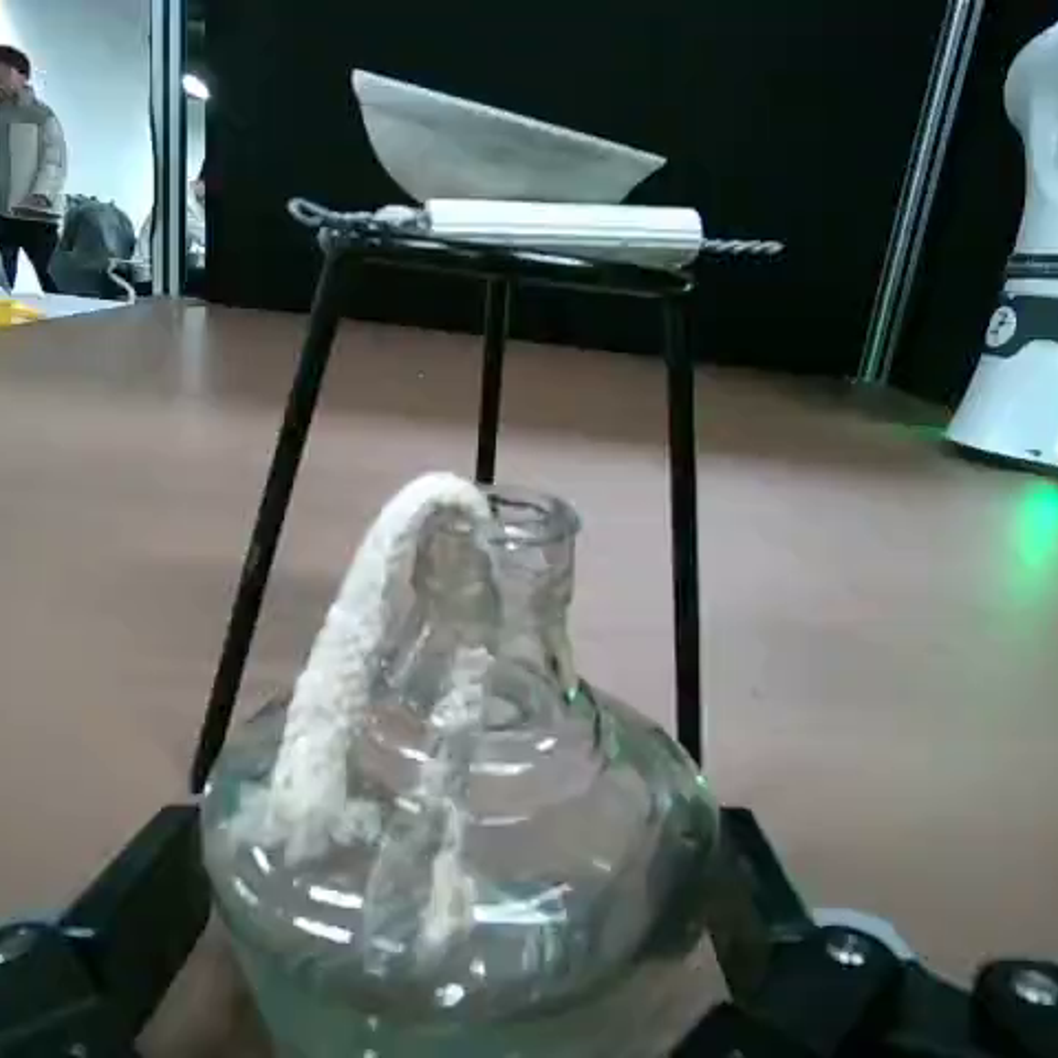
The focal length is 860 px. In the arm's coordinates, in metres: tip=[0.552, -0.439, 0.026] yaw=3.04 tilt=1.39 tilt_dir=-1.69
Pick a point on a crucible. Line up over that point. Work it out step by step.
Crucible: pixel (492, 148)
Going straight down, the gripper lands at: (463, 818)
Gap right in the picture ≈ -0.008 m (measured parallel to the ground, though from here the point appears right of the landing spot)
Gap up in the picture ≈ 0.044 m
Picture right, in the arm's axes = (cos(yaw), sin(yaw)) = (cos(3.04), sin(3.04)) = (-0.995, 0.101)
Picture up, in the arm's axes = (-sin(yaw), cos(yaw)) = (-0.101, -0.995)
Move = gap right · picture right + gap up · picture up = -0.008 · (-0.995, 0.101) + 0.044 · (-0.101, -0.995) = (0.004, -0.045) m
Goal = tip + move = (0.552, -0.439) + (0.004, -0.045) = (0.556, -0.484) m
Length of the move = √(0.004² + (-0.045)²) = 0.045 m
Lined up before the move (within 0.02 m)? 0.045 ≥ 0.02, so no
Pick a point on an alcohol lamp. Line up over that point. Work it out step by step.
Alcohol lamp: pixel (459, 847)
Going straight down, the gripper lands at: (463, 818)
Gap right in the picture ≈ 0.000 m
Gap up in the picture ≈ -0.037 m
Picture right, in the arm's axes = (cos(yaw), sin(yaw)) = (cos(3.04), sin(3.04)) = (-0.995, 0.101)
Picture up, in the arm's axes = (-sin(yaw), cos(yaw)) = (-0.101, -0.995)
Move = gap right · picture right + gap up · picture up = 0.000 · (-0.995, 0.101) + (-0.037) · (-0.101, -0.995) = (0.004, 0.037) m
Goal = tip + move = (0.552, -0.439) + (0.004, 0.037) = (0.556, -0.402) m
Length of the move = √(0.004² + 0.037²) = 0.037 m
Lined up before the move (within 0.02 m)? 0.037 ≥ 0.02, so no
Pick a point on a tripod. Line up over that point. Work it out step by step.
Tripod: pixel (686, 532)
Going straight down, the gripper lands at: (463, 818)
Gap right in the picture ≈ 0.041 m
Gap up in the picture ≈ 0.047 m
Picture right, in the arm's axes = (cos(yaw), sin(yaw)) = (cos(3.04), sin(3.04)) = (-0.995, 0.101)
Picture up, in the arm's axes = (-sin(yaw), cos(yaw)) = (-0.101, -0.995)
Move = gap right · picture right + gap up · picture up = 0.041 · (-0.995, 0.101) + 0.047 · (-0.101, -0.995) = (-0.046, -0.043) m
Goal = tip + move = (0.552, -0.439) + (-0.046, -0.043) = (0.506, -0.482) m
Length of the move = √((-0.046)² + (-0.043)²) = 0.063 m
Lined up before the move (within 0.02 m)? 0.063 ≥ 0.02, so no
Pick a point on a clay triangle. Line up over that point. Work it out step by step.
Clay triangle: pixel (574, 228)
Going straight down, the gripper lands at: (463, 818)
Gap right in the picture ≈ 0.008 m
Gap up in the picture ≈ 0.035 m
Picture right, in the arm's axes = (cos(yaw), sin(yaw)) = (cos(3.04), sin(3.04)) = (-0.995, 0.101)
Picture up, in the arm's axes = (-sin(yaw), cos(yaw)) = (-0.101, -0.995)
Move = gap right · picture right + gap up · picture up = 0.008 · (-0.995, 0.101) + 0.035 · (-0.101, -0.995) = (-0.011, -0.034) m
Goal = tip + move = (0.552, -0.439) + (-0.011, -0.034) = (0.541, -0.473) m
Length of the move = √((-0.011)² + (-0.034)²) = 0.036 m
Lined up before the move (within 0.02 m)? 0.036 ≥ 0.02, so no
